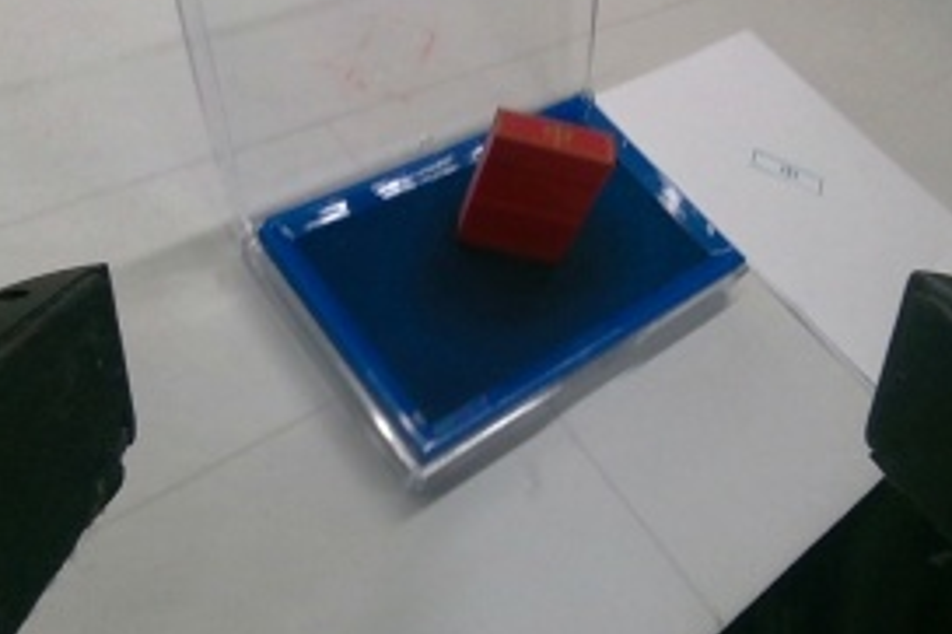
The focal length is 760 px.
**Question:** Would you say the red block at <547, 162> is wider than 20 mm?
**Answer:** Yes

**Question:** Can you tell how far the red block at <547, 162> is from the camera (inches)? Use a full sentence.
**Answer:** The range from the camera to the red block at <547, 162> is 7.8 in.

